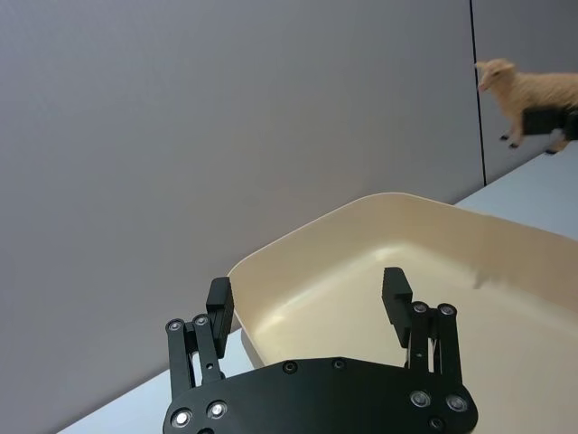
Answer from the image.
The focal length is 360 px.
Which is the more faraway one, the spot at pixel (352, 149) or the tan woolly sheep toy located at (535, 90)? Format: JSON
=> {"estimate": "spot at pixel (352, 149)"}
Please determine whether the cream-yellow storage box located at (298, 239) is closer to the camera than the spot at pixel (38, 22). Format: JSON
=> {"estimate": false}
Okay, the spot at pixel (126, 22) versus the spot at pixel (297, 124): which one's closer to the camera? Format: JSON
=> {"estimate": "spot at pixel (126, 22)"}
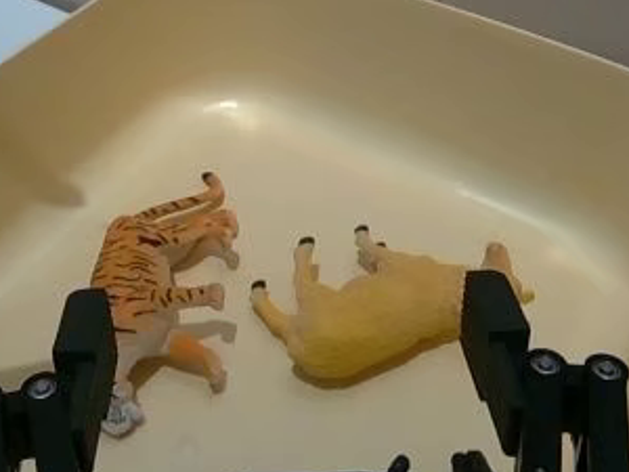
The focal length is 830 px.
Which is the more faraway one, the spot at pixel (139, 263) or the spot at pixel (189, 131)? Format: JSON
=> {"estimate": "spot at pixel (189, 131)"}
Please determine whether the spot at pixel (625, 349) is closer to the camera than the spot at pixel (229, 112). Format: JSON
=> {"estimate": true}
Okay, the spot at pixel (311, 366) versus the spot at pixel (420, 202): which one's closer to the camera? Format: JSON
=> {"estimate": "spot at pixel (311, 366)"}
